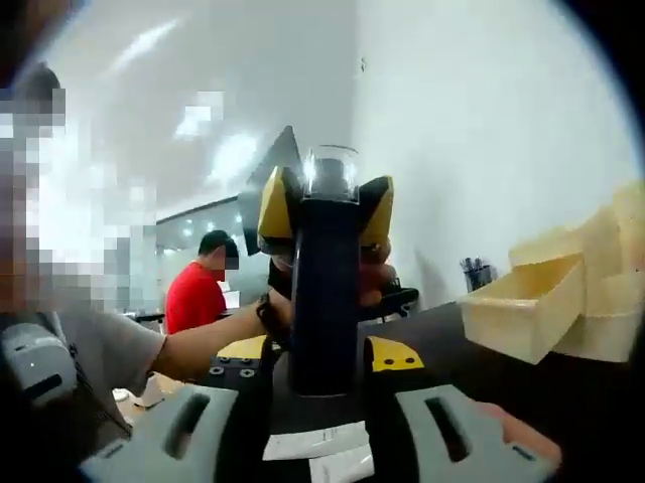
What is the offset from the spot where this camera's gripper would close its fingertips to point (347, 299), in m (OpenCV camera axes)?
(0.000, -0.029, -0.034)

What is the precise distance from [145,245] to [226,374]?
154.01 inches

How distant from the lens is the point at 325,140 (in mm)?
2166

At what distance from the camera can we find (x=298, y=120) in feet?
5.874

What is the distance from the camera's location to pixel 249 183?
1012 mm

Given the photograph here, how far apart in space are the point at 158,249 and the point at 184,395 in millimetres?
4069

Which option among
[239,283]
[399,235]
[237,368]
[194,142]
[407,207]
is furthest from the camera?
[239,283]

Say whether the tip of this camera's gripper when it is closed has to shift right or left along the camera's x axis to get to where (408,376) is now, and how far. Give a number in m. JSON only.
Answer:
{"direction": "right", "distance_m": 0.022}

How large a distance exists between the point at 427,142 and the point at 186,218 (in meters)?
3.349

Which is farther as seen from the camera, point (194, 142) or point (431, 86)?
point (194, 142)

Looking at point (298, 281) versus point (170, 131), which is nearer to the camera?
point (298, 281)

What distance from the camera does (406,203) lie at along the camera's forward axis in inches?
48.56

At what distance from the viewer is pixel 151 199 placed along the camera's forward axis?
7.863ft

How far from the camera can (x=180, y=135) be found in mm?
1585

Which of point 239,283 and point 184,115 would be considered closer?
point 184,115

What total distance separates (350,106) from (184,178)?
6.991 feet

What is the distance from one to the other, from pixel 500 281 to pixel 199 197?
3.304 metres

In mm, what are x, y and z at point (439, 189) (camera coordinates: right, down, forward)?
(519, -226, 812)

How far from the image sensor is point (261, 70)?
116.4 centimetres

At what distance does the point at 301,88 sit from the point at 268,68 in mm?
338

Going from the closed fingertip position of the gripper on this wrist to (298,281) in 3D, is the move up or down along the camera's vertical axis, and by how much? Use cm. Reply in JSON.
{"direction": "up", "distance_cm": 3.7}

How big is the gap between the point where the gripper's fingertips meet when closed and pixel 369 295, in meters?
0.068

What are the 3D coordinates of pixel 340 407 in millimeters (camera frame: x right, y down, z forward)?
(23, 208, 206)

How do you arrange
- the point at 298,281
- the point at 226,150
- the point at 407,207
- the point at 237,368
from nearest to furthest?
the point at 237,368, the point at 298,281, the point at 407,207, the point at 226,150

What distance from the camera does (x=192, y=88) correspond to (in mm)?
1152

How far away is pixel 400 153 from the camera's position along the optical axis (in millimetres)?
1127

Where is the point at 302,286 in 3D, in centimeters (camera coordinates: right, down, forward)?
(-0.8, 2.0, 9.5)
